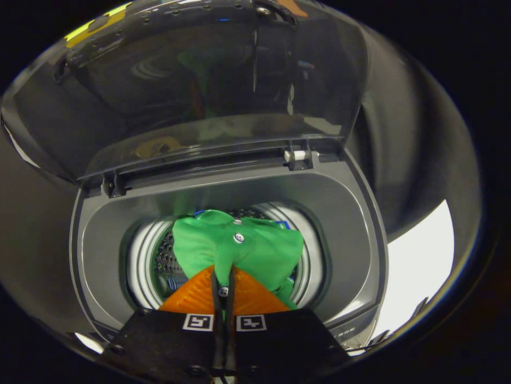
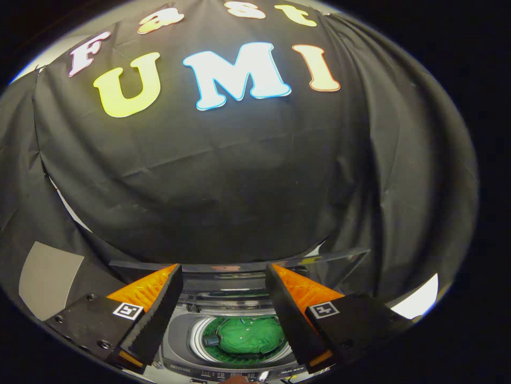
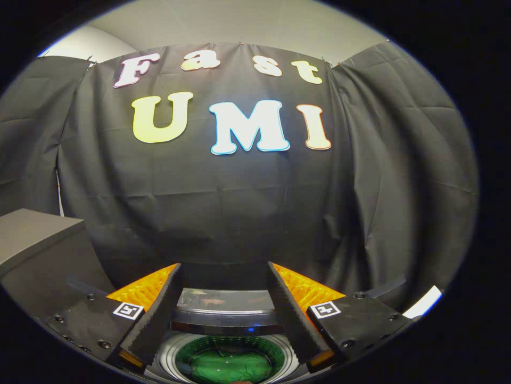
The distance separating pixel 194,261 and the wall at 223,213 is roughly 31 centimetres.
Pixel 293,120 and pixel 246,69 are 44 centimetres apart.
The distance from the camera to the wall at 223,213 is 76 centimetres.
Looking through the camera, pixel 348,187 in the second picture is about 87 centimetres away.
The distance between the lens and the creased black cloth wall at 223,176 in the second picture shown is 71 centimetres.
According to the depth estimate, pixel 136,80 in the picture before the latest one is 43 centimetres from the camera.
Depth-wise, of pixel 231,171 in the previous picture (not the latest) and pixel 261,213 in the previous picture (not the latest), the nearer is pixel 231,171 in the previous picture (not the latest).
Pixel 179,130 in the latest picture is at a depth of 71 centimetres.
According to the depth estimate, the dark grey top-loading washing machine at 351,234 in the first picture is 16 centimetres from the camera.
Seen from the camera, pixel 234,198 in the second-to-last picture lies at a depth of 77 centimetres.
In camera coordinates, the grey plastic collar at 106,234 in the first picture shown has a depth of 16 centimetres.
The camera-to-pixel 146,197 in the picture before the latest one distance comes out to 69 centimetres.
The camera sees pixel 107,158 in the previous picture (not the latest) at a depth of 55 centimetres.
